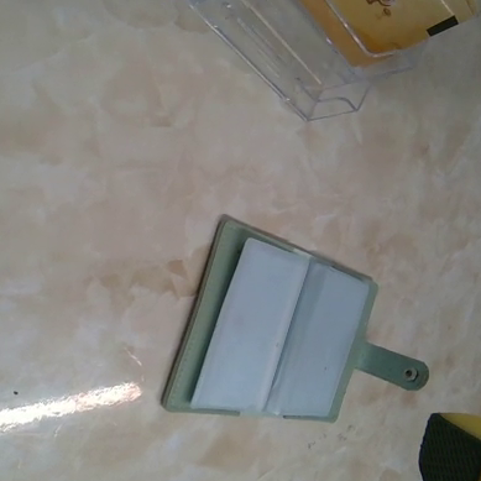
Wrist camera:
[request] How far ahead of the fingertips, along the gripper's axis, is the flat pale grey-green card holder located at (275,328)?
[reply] Around 16.8 centimetres.
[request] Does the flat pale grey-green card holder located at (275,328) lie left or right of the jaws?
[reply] Right.
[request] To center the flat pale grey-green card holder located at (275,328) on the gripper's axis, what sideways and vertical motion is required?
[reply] Right 5.4 centimetres, down 9.0 centimetres.
